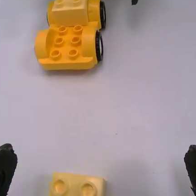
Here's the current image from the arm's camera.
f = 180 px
### In the image seen by the wrist camera, must the arm shift upward or downward to aim at the yellow car located at [66, 46]?
[a] down
[b] up
b

### From the fingertips, how far forward (along the gripper axis) is the yellow car located at [66, 46]?
[a] 94 mm
[b] 48 mm
a

### left or right of the gripper, the yellow car located at [66, 46]?
[a] right
[b] left
b

